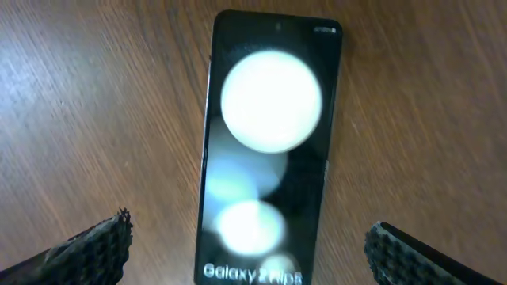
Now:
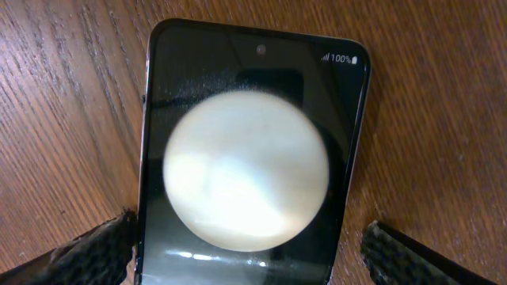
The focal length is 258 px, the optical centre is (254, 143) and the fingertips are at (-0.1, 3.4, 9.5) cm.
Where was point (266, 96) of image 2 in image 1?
[281, 52]
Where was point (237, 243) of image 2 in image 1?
[265, 146]
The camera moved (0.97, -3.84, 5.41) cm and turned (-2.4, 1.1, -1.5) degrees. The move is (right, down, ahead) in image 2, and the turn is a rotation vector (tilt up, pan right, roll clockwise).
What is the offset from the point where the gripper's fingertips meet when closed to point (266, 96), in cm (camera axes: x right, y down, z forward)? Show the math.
Match in image 1: (281, 52)
Lens distortion: small
Without the rotation = (281, 52) rotated by (2.4, -1.1, 1.5) degrees = (279, 41)
Shift in y = 41 - 96 = -55 px
Pixels from centre = 41 - 143 = -102 px
Depth = (focal length * move down - pixels from centre * move ahead) / shift = (258 * (-3.84) - (-102) * 5.41) / (-55) = (-990.72 - (-551.82)) / (-55) = -438.9 / (-55) = 8.0 cm
Right of the camera = (x - centre x) * depth / focal length = (266 - 254) * 8.0 / 258 = 0.4 cm
Down from the camera = (y - centre y) * depth / focal length = (96 - 143) * 8.0 / 258 = -1.5 cm
From the fingertips = (right, down, depth) - fingertips = (0.4, -1.5, 8.0) - (-0.1, 3.4, 9.5) = (0.5, -4.9, -1.5) cm
Between the fingers? no
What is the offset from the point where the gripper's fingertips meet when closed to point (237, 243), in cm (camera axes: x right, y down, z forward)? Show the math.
Match in image 1: (265, 146)
Lens distortion: small
Without the rotation = (265, 146) rotated by (2.4, -1.1, 1.5) degrees = (260, 135)
Shift in y = 135 - 243 = -108 px
Pixels from centre = 135 - 143 = -8 px
Depth = (focal length * move down - pixels from centre * move ahead) / shift = (258 * (-3.84) - (-8) * 5.41) / (-108) = (-990.72 - (-43.28)) / (-108) = -947.44 / (-108) = 8.8 cm
Right of the camera = (x - centre x) * depth / focal length = (237 - 254) * 8.8 / 258 = -0.6 cm
Down from the camera = (y - centre y) * depth / focal length = (243 - 143) * 8.8 / 258 = 3.4 cm
From the fingertips = (right, down, depth) - fingertips = (-0.6, 3.4, 8.8) - (-0.1, 3.4, 9.5) = (-0.5, 0.0, -0.7) cm
Between the fingers? yes
